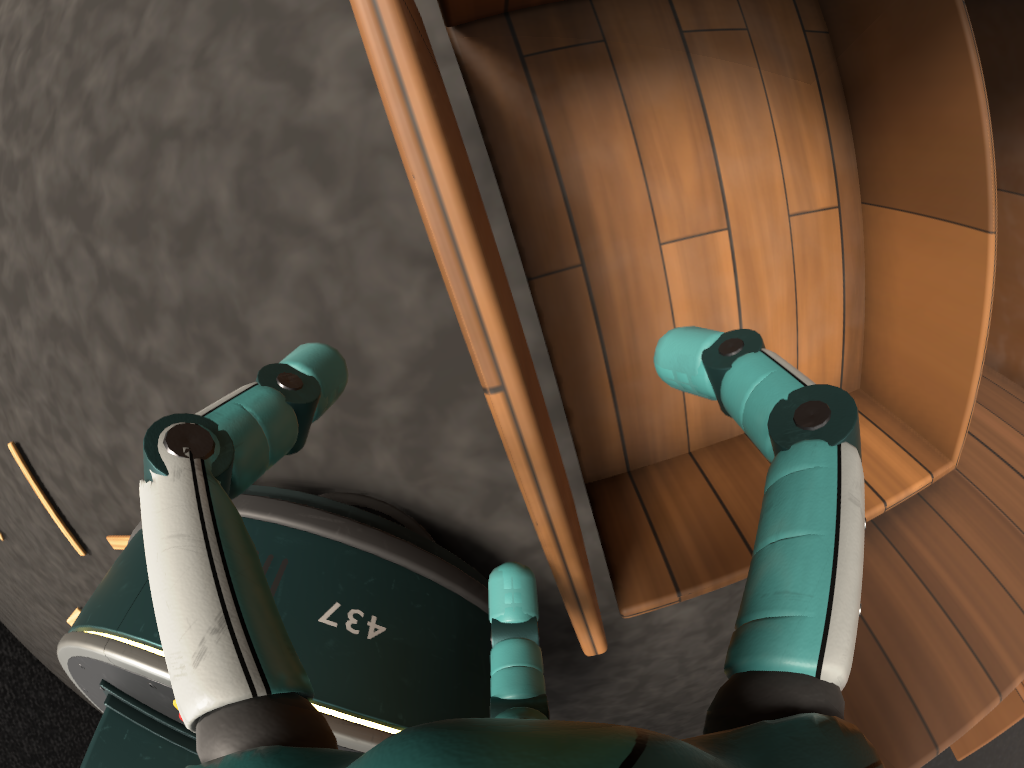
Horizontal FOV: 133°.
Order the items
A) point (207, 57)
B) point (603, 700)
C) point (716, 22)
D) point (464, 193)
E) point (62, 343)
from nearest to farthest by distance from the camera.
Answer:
1. point (464, 193)
2. point (716, 22)
3. point (207, 57)
4. point (62, 343)
5. point (603, 700)

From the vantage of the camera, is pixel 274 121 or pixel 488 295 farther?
pixel 274 121

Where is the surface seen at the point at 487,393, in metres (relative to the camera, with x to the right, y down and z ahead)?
(-0.008, 0.003, 0.140)

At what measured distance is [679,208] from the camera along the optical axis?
241 millimetres

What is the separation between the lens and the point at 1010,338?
0.23 m

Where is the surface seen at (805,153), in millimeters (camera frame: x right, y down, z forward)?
(197, -155, 223)

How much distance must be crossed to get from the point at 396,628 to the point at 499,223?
30.4 cm

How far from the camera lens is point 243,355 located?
0.34m

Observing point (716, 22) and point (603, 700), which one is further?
point (603, 700)

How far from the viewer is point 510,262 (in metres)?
0.32

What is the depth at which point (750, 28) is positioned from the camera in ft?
0.61

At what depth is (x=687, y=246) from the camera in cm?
25.2

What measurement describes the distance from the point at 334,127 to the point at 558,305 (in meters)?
0.21

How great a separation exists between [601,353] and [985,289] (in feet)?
0.84

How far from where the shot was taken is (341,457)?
39.0cm

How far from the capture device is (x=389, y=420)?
37.5 centimetres

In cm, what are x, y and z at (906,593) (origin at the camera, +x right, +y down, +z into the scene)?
(23.3, 12.4, 16.6)

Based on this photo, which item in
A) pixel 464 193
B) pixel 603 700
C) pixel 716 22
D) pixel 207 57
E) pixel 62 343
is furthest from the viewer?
pixel 603 700

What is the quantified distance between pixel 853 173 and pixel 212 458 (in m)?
0.38

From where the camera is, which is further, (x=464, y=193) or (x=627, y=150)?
(x=627, y=150)

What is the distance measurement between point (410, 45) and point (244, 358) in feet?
1.09

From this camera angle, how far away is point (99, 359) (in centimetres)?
33.1

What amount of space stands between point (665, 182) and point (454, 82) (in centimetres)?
16.4
